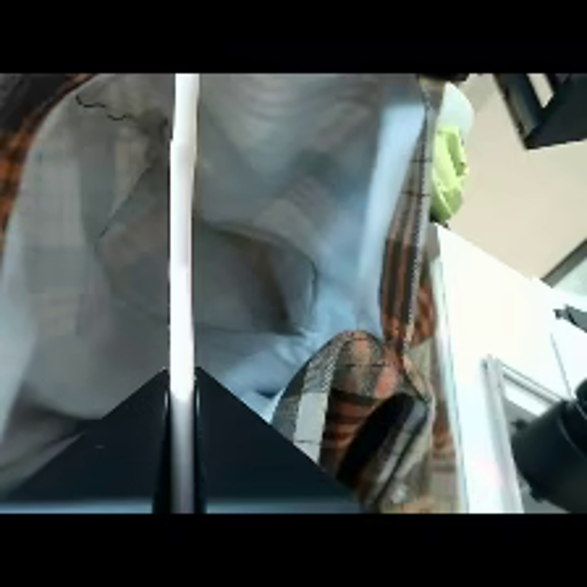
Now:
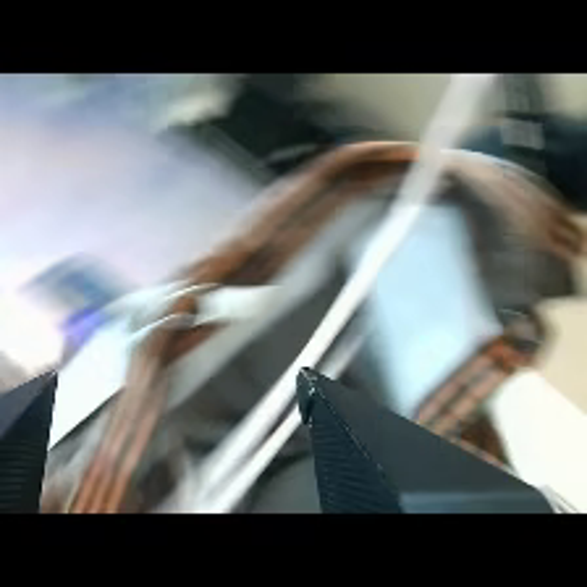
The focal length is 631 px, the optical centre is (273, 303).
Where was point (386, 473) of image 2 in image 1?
on the gripper
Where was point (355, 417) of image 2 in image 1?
on the gripper
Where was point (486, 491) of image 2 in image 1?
on the gripper
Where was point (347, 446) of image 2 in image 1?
on the gripper
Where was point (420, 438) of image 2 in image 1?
on the gripper
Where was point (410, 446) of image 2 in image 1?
on the gripper
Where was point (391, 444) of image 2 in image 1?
on the gripper
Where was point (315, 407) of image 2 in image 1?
on the gripper
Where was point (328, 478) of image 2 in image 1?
on the gripper
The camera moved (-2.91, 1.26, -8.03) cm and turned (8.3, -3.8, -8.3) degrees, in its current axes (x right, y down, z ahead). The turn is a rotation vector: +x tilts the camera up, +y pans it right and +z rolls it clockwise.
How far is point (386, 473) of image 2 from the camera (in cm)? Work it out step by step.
Same point in image 1: it moves with the camera, so can't triangulate
Estimated depth ≈ 11.0 cm
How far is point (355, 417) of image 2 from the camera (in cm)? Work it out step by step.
Same point in image 1: it moves with the camera, so can't triangulate
Estimated depth ≈ 13.0 cm
